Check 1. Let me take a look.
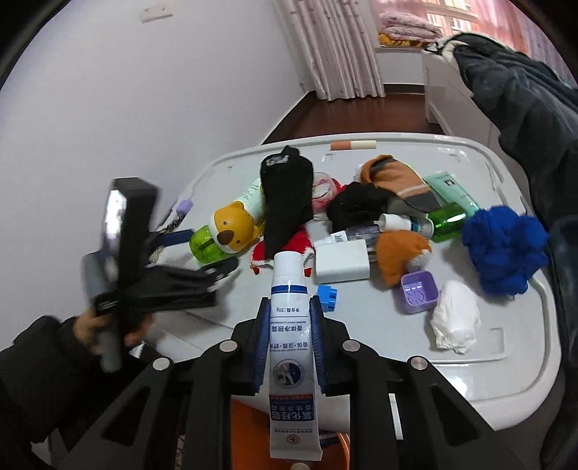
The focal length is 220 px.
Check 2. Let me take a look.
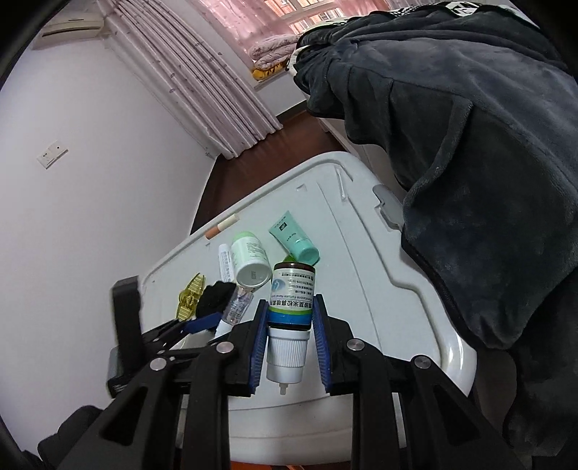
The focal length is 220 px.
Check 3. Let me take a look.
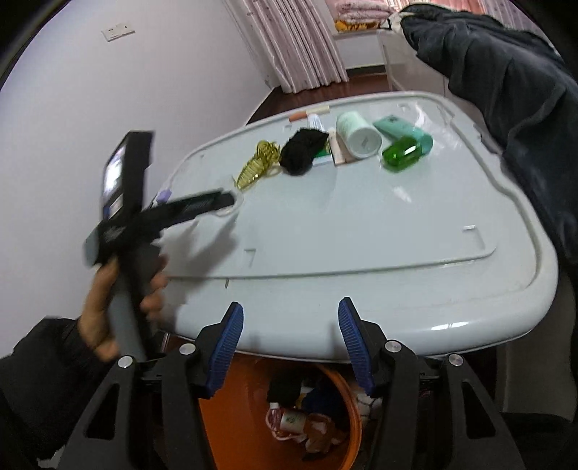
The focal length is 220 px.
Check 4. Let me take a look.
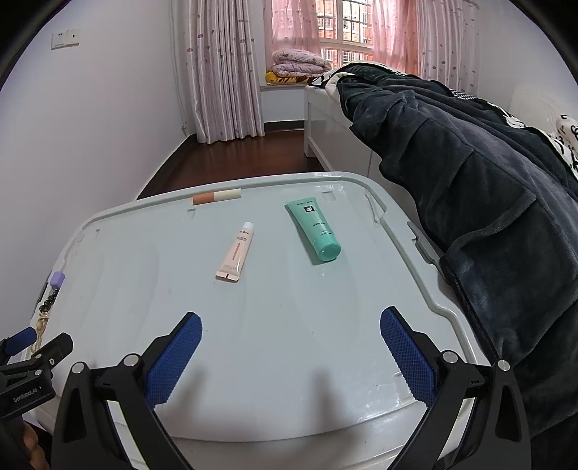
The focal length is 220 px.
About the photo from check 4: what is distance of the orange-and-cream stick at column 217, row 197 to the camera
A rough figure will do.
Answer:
Approximately 0.34m.
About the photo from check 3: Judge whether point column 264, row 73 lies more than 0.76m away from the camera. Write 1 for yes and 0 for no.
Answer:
1
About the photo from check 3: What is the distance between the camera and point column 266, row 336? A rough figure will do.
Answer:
Approximately 0.18m.
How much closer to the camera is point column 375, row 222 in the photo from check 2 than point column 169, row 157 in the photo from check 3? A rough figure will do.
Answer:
0.49m.
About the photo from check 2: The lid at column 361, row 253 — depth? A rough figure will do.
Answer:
Approximately 0.24m.
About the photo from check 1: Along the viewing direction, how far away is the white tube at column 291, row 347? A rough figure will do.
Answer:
Approximately 0.10m.
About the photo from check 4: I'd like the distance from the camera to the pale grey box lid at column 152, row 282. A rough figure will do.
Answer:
Approximately 0.24m.
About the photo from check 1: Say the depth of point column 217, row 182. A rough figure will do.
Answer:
Approximately 0.43m.
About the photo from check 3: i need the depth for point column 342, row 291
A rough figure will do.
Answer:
Approximately 0.18m.
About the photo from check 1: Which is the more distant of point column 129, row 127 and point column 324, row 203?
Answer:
Point column 129, row 127.
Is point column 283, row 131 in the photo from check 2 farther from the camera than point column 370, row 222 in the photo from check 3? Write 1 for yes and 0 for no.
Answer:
1
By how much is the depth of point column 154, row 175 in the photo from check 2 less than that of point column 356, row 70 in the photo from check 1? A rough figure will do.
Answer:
0.16m.
